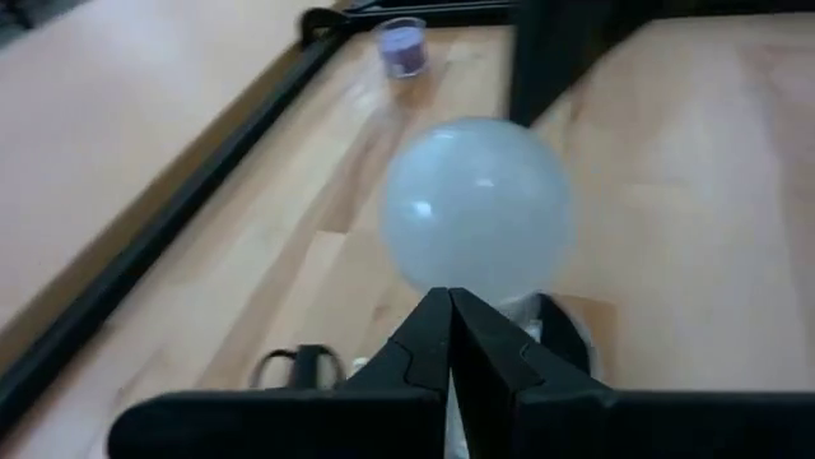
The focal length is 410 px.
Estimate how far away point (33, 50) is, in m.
0.756
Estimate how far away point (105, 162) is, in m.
0.433
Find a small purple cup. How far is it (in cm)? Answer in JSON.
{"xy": [404, 46], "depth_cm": 42.0}
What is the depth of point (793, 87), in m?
0.316
